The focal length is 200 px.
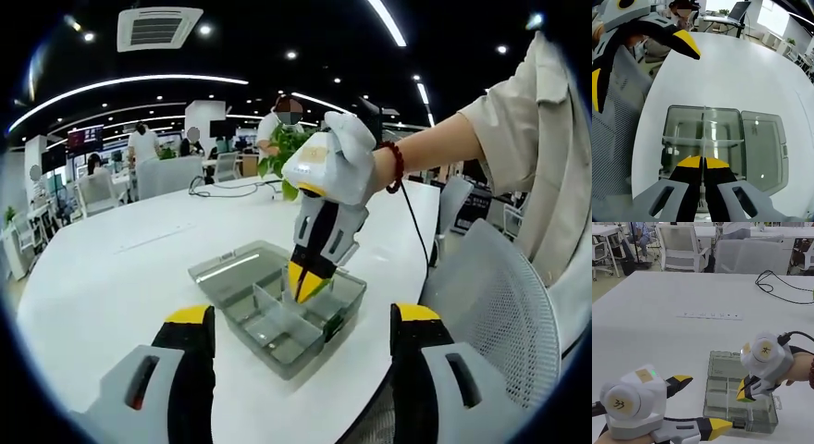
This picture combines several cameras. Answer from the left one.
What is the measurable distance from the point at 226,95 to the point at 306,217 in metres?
6.168

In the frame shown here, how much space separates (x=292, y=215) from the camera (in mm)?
628

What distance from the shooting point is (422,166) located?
0.614ft

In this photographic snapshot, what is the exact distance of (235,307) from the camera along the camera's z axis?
222mm

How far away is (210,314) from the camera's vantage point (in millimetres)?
95

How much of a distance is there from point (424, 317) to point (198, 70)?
4.826m

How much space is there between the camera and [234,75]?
339.0 centimetres

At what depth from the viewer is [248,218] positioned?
0.583m

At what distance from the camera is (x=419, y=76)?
2.764m

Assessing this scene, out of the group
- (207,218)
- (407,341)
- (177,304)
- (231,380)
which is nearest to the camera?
(407,341)

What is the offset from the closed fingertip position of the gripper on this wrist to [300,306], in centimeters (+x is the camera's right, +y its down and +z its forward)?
(-0.3, 6.6, 14.9)

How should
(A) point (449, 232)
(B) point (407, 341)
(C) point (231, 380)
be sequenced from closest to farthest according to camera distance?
(B) point (407, 341)
(C) point (231, 380)
(A) point (449, 232)

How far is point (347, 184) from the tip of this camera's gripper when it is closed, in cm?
10.1

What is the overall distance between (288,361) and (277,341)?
7.2 cm

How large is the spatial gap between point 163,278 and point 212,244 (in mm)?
159

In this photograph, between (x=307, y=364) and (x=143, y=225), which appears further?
(x=143, y=225)

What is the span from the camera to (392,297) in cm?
27.6

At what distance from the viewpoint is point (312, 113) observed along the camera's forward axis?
524.0 centimetres

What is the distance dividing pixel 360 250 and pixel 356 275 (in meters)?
0.099

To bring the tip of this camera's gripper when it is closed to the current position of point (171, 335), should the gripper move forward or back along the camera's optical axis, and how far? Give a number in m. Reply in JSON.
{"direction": "back", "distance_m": 0.052}

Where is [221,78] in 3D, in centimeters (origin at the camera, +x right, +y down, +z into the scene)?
(-175.6, -316.9, 320.1)

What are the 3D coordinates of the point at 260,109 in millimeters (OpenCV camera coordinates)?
(-1267, -3502, 5326)

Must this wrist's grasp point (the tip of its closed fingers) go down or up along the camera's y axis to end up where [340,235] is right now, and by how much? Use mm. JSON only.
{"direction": "up", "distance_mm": 44}

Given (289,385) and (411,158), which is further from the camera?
(411,158)

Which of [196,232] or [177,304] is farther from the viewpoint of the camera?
[196,232]

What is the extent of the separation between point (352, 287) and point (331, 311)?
46 millimetres

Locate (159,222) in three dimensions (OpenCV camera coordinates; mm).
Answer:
(-473, 5, 529)
